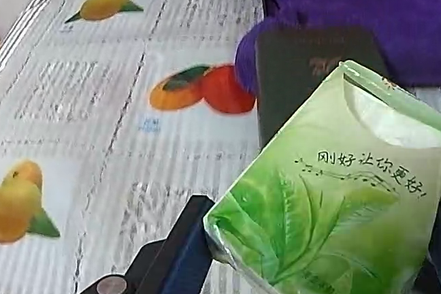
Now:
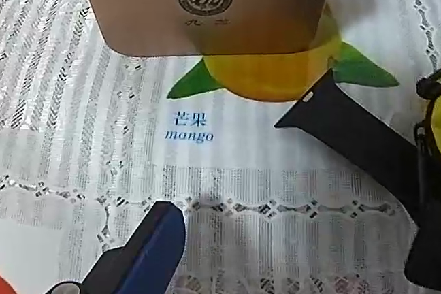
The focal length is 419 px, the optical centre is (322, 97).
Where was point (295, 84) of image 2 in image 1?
hidden
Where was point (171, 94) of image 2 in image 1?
hidden
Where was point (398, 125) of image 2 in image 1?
out of view
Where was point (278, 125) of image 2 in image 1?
hidden
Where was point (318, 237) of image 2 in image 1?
out of view
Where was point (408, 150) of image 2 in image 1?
out of view
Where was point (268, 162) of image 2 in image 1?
out of view
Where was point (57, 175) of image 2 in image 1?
out of view
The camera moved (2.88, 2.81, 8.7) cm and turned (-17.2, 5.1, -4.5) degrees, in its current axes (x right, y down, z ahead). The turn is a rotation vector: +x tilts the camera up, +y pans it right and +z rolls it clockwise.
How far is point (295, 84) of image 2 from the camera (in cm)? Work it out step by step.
In image 1: hidden, so can't triangulate
Depth ≈ 15.8 cm
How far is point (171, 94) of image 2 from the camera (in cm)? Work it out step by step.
In image 1: hidden, so can't triangulate
Depth ≈ 14.5 cm
